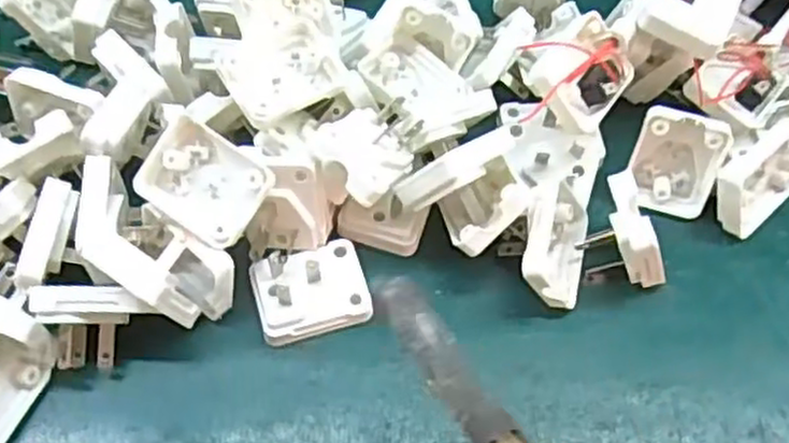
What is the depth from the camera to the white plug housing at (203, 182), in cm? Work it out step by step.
Edges: (152, 148), (253, 217)
Physical size across the line of sight ~ 5.0 cm
Size in the image = sqrt((253 - 152)**2 + (217 - 148)**2) = 122 px
Focal length ~ 800 px
Depth = focal length * physical size / size in the image = 800 * 5.0 / 122 = 32.8 cm
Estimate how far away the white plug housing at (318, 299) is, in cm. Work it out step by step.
Edges: (256, 304), (364, 277)
Physical size across the line of sight ~ 4.8 cm
Size in the image = sqrt((364 - 256)**2 + (304 - 277)**2) = 111 px
Depth = focal length * physical size / size in the image = 800 * 4.8 / 111 = 34.6 cm
